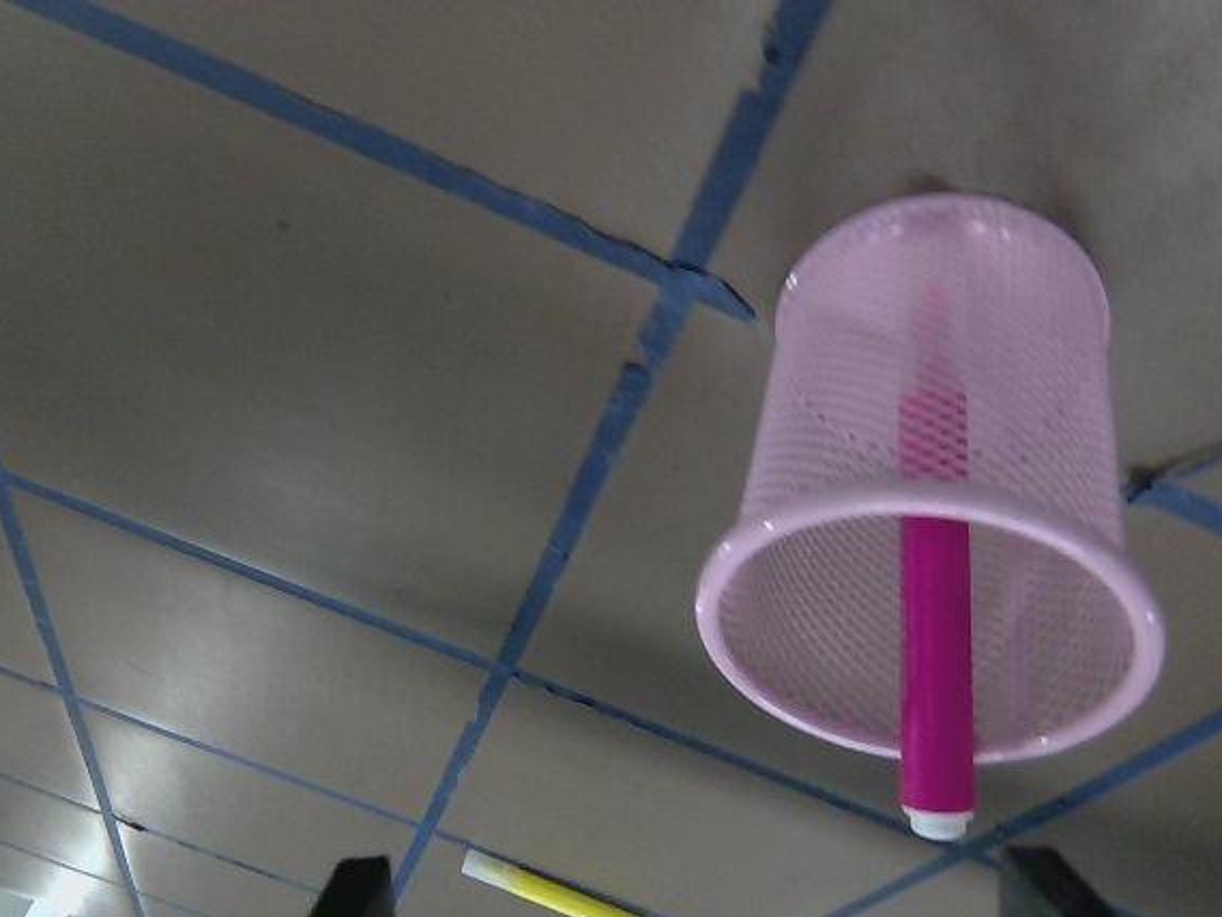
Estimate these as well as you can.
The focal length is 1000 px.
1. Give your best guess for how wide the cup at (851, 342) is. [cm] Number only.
8
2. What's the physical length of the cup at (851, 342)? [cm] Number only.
14
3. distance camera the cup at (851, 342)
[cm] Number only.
21
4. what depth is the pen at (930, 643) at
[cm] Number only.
21
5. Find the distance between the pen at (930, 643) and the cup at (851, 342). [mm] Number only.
65
